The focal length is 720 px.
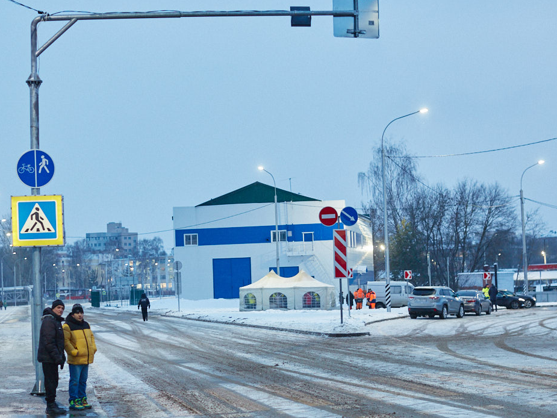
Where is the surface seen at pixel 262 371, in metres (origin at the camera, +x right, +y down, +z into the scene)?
(-0.32, 3.36, 14.86)

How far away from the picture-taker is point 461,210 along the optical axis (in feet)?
234

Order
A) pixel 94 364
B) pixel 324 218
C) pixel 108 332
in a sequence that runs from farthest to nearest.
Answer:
pixel 108 332, pixel 324 218, pixel 94 364

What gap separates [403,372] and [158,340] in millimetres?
13185

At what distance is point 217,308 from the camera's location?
56.7 metres

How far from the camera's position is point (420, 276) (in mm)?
74775

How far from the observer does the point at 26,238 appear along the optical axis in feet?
39.0

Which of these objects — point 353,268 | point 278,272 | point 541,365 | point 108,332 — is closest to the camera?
point 541,365

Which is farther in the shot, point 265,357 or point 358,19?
point 265,357

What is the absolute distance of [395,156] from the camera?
2832 inches

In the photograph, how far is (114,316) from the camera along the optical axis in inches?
1984

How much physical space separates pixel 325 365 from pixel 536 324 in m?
16.6

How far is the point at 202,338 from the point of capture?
1002 inches

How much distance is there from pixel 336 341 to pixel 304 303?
20582mm

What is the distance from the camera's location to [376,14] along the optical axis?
1120 centimetres

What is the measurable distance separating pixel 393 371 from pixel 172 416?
5682 mm

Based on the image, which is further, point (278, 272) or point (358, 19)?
point (278, 272)

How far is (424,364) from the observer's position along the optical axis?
15399mm

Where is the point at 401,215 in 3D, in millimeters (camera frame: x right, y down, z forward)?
(12444, 641, 72410)

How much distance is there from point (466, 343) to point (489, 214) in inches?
2056

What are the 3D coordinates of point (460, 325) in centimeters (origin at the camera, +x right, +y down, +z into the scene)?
(760, 487, 3003)

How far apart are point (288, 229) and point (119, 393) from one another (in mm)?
56941

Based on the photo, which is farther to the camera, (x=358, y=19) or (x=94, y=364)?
(x=94, y=364)
